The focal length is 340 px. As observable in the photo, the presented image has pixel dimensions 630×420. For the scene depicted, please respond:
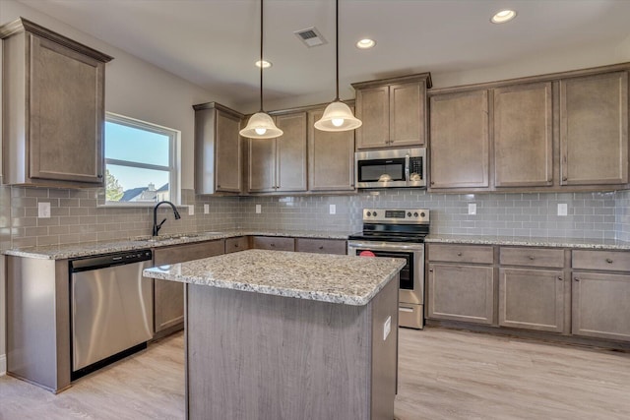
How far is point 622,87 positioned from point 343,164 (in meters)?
2.64

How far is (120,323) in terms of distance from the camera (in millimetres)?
2629

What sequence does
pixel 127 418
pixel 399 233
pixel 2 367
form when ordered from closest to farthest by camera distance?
pixel 127 418 → pixel 2 367 → pixel 399 233

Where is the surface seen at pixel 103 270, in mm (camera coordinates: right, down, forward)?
(-1550, 448, 2482)

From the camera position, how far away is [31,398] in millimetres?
2162

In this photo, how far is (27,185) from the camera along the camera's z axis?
7.82 feet

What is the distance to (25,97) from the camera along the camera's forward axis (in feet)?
7.44

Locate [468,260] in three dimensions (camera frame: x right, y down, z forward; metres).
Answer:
(1.48, 0.48, 3.27)

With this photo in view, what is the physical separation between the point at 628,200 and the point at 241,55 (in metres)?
3.81

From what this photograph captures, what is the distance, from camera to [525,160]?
10.7 ft

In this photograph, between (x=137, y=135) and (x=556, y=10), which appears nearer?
(x=556, y=10)

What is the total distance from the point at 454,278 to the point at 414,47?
2228 millimetres

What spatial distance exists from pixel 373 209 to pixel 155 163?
2.54 metres

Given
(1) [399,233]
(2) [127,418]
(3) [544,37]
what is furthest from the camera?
(1) [399,233]

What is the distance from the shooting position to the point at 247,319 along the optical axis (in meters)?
1.56

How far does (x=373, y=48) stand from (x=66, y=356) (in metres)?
3.45

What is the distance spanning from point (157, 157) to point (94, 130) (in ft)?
3.42

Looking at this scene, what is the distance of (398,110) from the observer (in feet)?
11.9

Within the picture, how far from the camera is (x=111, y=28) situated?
9.13 feet

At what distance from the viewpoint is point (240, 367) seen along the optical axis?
1.58 m

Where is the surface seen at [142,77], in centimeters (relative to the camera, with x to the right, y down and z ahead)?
(-173, -133, 340)

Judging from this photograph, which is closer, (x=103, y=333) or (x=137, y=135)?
(x=103, y=333)
